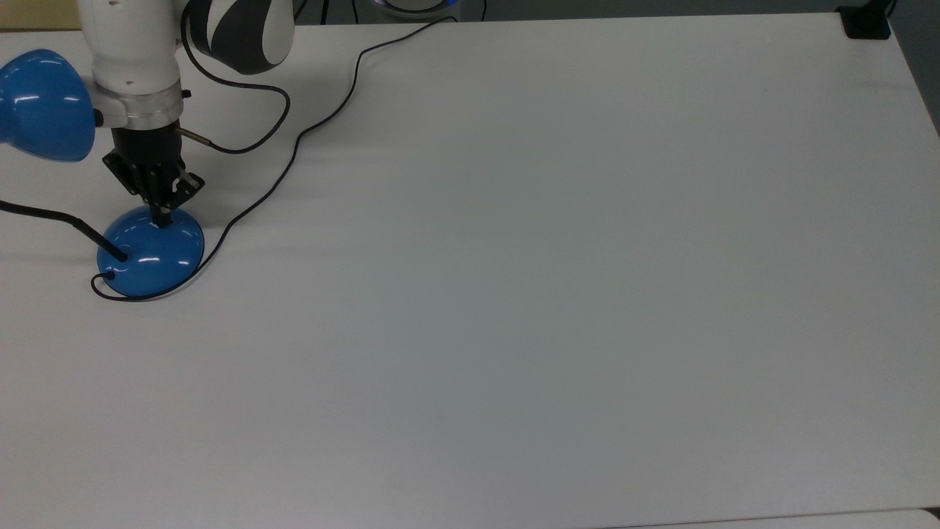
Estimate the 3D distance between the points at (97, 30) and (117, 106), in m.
0.084
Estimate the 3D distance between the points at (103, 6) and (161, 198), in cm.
27.0
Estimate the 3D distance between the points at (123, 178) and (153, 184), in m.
0.052
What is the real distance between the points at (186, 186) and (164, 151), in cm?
6.1
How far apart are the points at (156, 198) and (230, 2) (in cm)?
28.4
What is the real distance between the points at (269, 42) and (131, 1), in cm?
13.5
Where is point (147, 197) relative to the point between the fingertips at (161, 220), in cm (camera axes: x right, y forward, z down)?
0.3, -4.4, -2.6
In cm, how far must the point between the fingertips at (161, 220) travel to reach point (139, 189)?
5.5
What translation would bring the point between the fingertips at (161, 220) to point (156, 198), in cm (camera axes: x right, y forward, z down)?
1.6, -4.8, -2.4
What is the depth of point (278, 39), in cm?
71.1
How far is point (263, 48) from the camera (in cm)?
70.3
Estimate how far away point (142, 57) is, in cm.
66.1
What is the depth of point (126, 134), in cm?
73.3
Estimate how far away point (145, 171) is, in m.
0.805
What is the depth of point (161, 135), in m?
0.747
